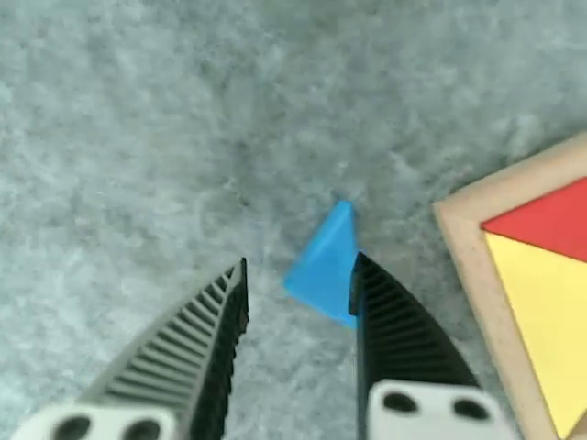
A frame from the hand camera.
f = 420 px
The range from the camera to the spot at (x=292, y=291) is 13.7 cm.
In the depth comparison of the spot at (x=405, y=60) and the spot at (x=302, y=363), the closer one is the spot at (x=405, y=60).
Looking through the camera, the spot at (x=469, y=287) is about 13.2 cm away.
In camera coordinates, the spot at (x=105, y=289) has a depth of 13.6 cm.
From the lens, the spot at (x=311, y=359) is about 14.7 cm away.
The estimated depth of the spot at (x=309, y=298) from the camera is 13.7 cm.
